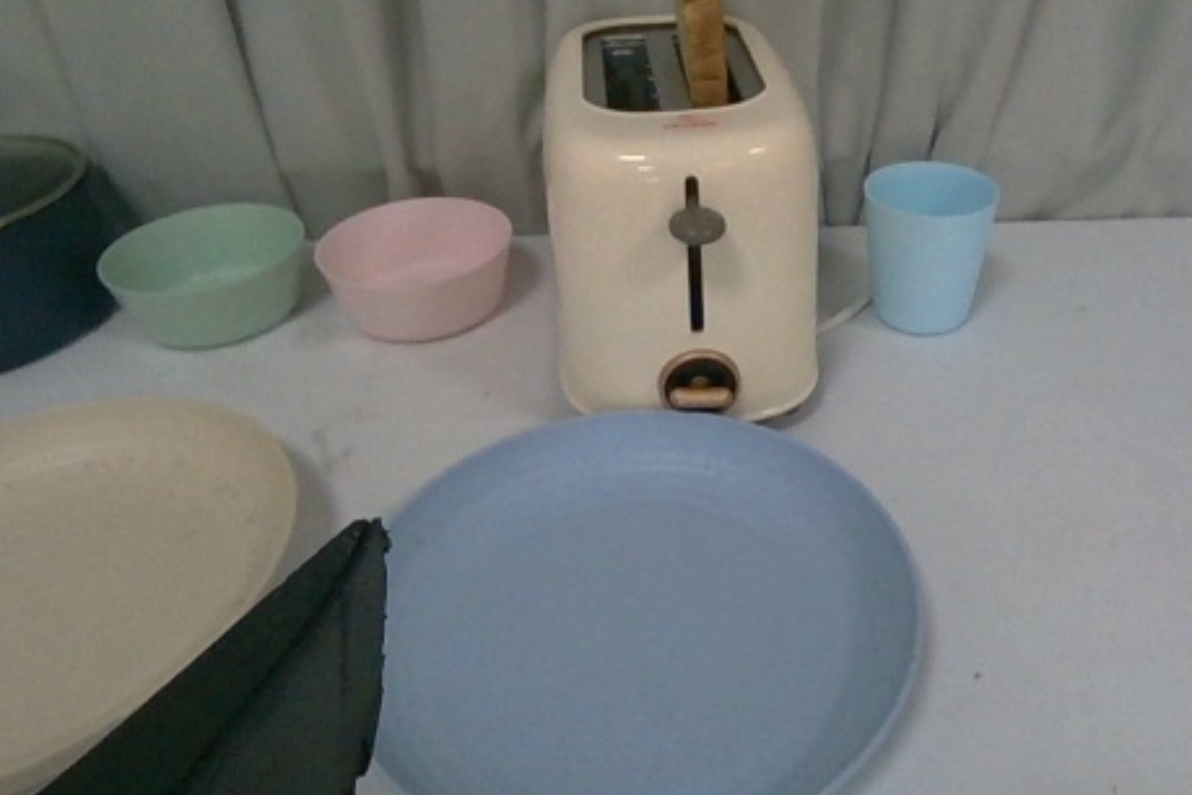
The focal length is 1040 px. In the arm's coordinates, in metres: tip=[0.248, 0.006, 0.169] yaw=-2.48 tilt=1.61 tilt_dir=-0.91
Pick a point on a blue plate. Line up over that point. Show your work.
Blue plate: pixel (645, 627)
Going straight down, the gripper lands: below the picture
Gap right in the picture ≈ -0.031 m
Gap up in the picture ≈ 0.232 m
Picture right, in the arm's axes = (cos(yaw), sin(yaw)) = (cos(-2.48), sin(-2.48)) = (-0.789, -0.614)
Picture up, in the arm's axes = (-sin(yaw), cos(yaw)) = (0.614, -0.789)
Move = gap right × picture right + gap up × picture up = -0.031 × (-0.789, -0.614) + 0.232 × (0.614, -0.789) = (0.167, -0.164) m
New position = tip + move = (0.248, 0.006) + (0.167, -0.164) = (0.415, -0.158) m
Length of the move = √(0.167² + (-0.164)²) = 0.234 m
Lined up already (within 0.02 m)? 0.234 ≥ 0.02, so no
